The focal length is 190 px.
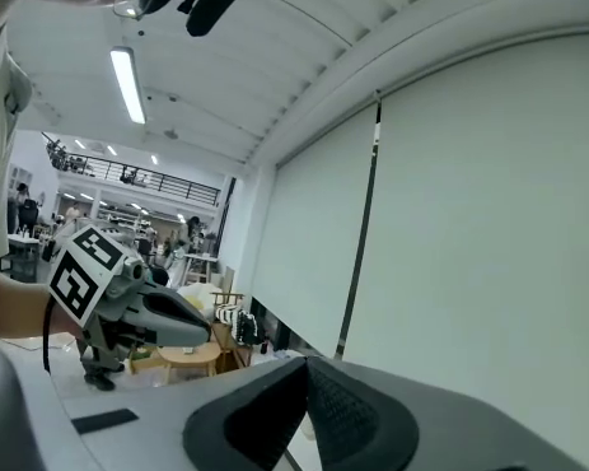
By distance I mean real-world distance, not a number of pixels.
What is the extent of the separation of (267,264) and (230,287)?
37.94 inches

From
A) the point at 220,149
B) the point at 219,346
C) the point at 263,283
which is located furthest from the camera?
the point at 220,149

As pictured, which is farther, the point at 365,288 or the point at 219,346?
the point at 219,346

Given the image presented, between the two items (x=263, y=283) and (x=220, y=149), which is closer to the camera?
(x=263, y=283)

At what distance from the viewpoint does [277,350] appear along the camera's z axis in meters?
1.639

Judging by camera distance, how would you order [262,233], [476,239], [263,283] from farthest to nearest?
[262,233] → [263,283] → [476,239]

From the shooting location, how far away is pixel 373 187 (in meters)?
1.129

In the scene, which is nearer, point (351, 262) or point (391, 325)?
point (391, 325)

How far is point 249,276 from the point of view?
2630 mm

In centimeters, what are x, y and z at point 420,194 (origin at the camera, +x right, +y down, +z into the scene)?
(61.3, -21.9, 83.7)

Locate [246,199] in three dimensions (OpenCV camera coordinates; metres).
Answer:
(-0.807, -0.613, 3.198)

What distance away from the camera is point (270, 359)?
152.4 centimetres

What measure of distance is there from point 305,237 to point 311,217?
0.601 ft

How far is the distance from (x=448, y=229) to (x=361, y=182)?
26.20 inches

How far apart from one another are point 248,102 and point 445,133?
6.925 ft

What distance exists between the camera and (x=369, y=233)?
3.499 ft

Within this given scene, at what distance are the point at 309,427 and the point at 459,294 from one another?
959 mm

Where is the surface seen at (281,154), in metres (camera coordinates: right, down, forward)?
(-0.181, -1.112, 2.591)

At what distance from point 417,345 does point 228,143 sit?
346.7cm

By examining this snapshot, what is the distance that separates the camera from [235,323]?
150.3cm

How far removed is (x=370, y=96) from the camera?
129.1cm

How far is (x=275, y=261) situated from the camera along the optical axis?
2.111m

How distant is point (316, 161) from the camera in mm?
1873
